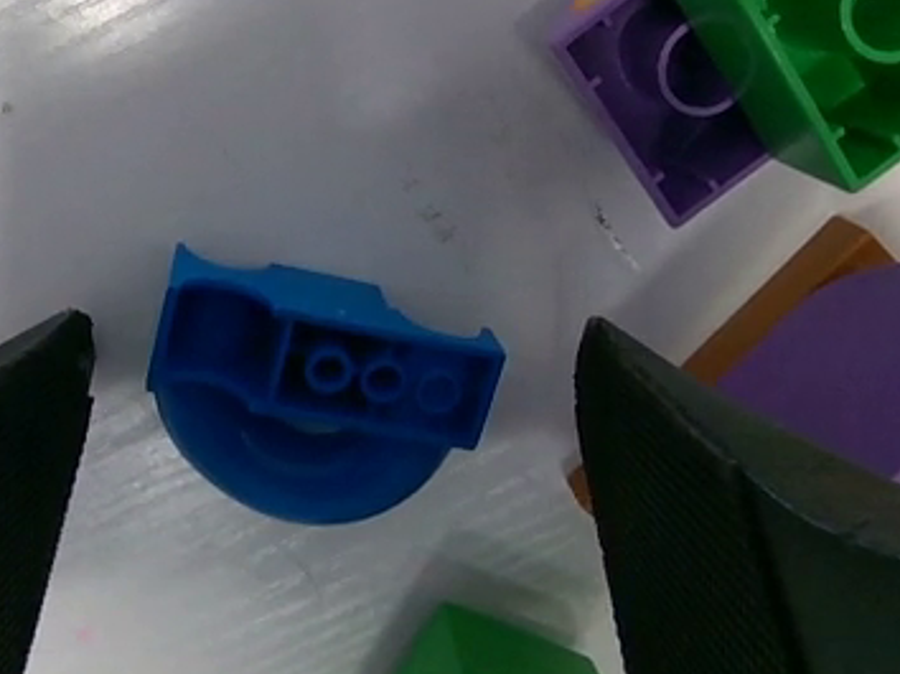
1. If the purple brick at (621, 41) shifted slightly left in the frame, would the horizontal distance between the purple brick at (621, 41) and the blue lego at (306, 398) shrink? Format: JSON
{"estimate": "yes"}
2. If the robot pushed the purple brick at (621, 41) sideways toward the blue lego at (306, 398), would it push to the left or right, as seen by the camera? Format: JSON
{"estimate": "left"}
